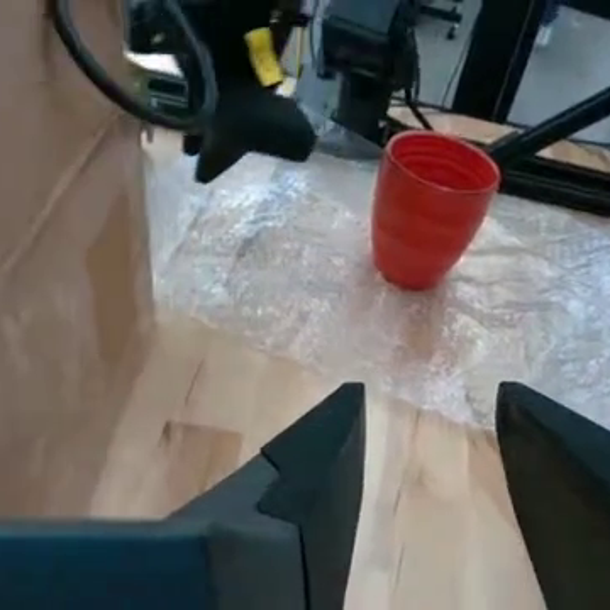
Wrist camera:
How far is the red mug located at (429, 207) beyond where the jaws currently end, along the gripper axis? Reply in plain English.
The remaining forward travel before the fingers are even with the red mug located at (429, 207) is 30.0 cm.
